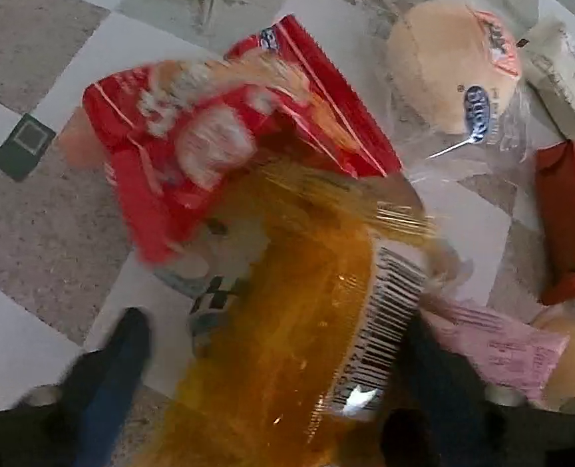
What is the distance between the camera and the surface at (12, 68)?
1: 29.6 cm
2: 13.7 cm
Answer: 2
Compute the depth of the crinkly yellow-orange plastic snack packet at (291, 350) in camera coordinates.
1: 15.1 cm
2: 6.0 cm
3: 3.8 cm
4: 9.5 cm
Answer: 4
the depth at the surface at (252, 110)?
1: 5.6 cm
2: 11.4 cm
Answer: 2
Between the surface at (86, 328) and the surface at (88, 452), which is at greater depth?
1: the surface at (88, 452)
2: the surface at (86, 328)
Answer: 2
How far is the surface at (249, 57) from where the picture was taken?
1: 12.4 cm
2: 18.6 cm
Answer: 1
